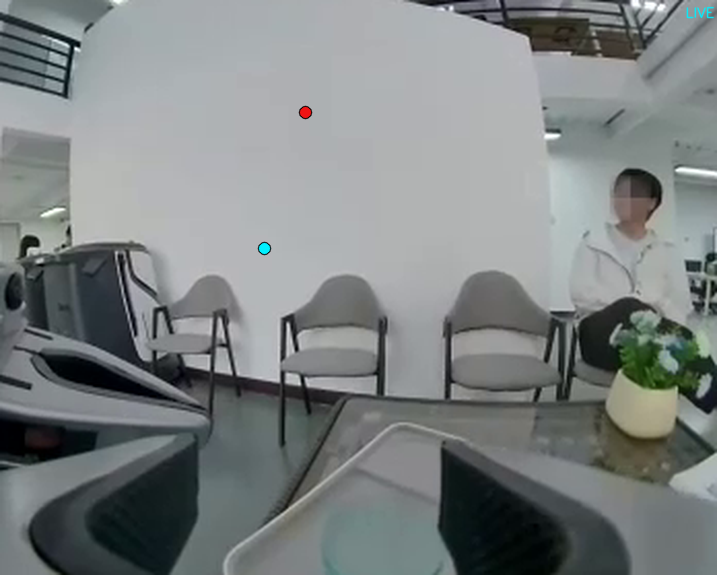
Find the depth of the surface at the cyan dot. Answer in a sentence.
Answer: The surface at the cyan dot lies at roughly 1.81 m from the camera.
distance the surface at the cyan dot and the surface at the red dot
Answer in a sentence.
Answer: The actual distance between the surface at the cyan dot and the surface at the red dot is close to 0.84 m.
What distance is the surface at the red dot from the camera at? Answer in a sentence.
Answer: The distance from the camera to the surface at the red dot is 1.65 m.
